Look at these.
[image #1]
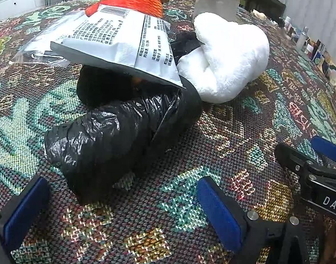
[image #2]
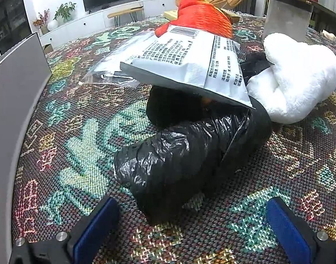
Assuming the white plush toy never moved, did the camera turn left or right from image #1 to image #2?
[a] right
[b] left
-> [b] left
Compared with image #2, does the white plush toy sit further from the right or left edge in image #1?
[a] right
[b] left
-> [a] right
